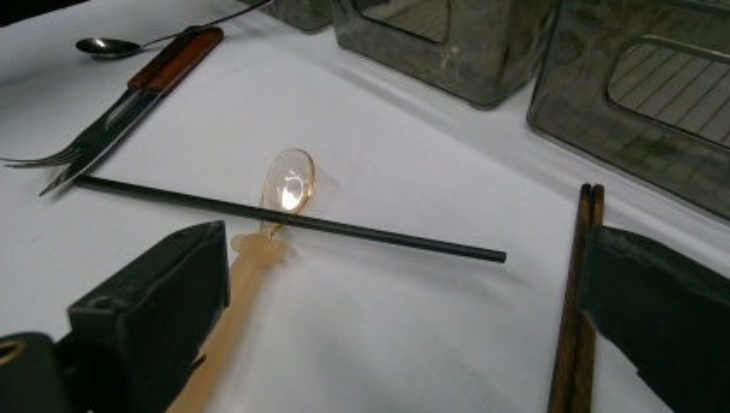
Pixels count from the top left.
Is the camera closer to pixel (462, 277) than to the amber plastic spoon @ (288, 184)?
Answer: yep
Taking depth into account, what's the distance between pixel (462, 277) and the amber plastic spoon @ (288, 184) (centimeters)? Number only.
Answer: 10.3
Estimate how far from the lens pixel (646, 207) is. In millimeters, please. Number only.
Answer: 167
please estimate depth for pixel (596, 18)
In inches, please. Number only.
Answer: 6.0
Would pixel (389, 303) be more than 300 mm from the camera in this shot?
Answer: nope
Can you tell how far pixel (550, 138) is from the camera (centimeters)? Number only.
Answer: 20.1
